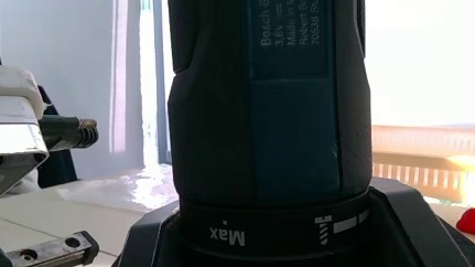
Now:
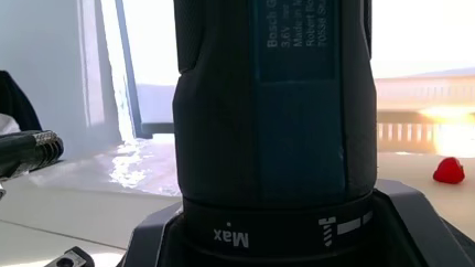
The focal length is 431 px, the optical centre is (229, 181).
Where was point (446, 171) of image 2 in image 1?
[470, 221]
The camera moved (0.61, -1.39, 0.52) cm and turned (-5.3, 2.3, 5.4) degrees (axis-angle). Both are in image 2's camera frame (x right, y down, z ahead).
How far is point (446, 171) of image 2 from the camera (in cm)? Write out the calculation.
Match in image 1: (470, 221)
Lens distortion: small
Corrected for the turn = (470, 221) rotated by (5.3, -2.3, -5.4) degrees = (448, 159)
Disparity in y = 159 - 171 = -12 px
Pixels from centre = 159 - 181 = -22 px
Depth = (focal length * move down - pixels from centre * move ahead) / disparity = (431 * (-1.39) - (-22) * 0.52) / (-12) = (-599.09 - (-11.44)) / (-12) = -587.65 / (-12) = 49.0 cm
